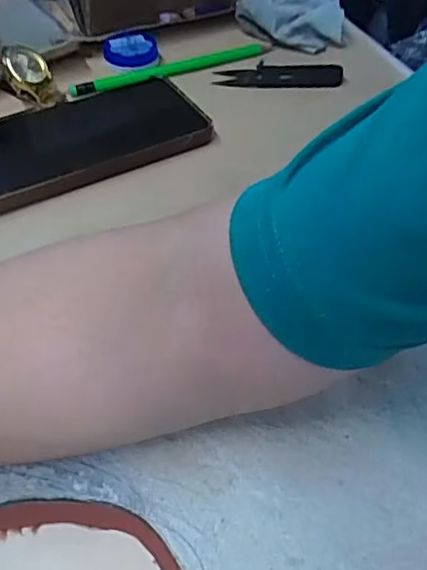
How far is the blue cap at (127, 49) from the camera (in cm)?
45.0
